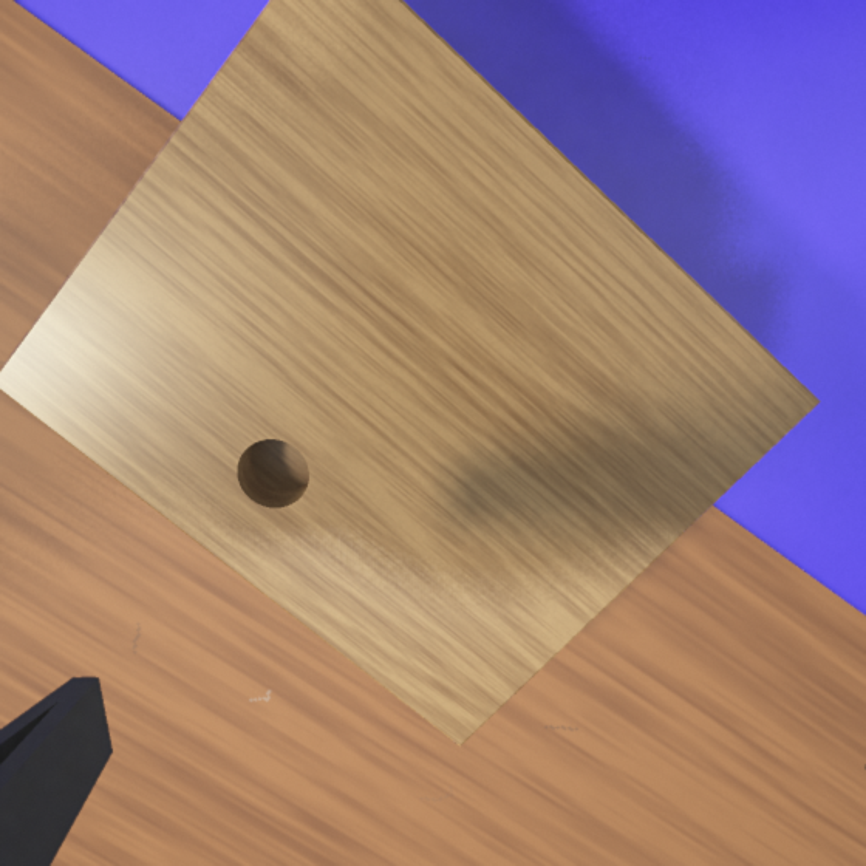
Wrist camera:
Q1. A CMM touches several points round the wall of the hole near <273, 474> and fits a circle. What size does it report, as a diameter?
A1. Around 0.012 metres

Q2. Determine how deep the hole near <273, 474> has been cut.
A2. Around 0.009 metres

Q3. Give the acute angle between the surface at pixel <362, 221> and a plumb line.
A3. Around 90°

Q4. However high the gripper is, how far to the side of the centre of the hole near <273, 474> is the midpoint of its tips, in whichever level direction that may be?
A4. Around 0.032 metres

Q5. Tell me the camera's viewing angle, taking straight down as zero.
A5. Around 15°

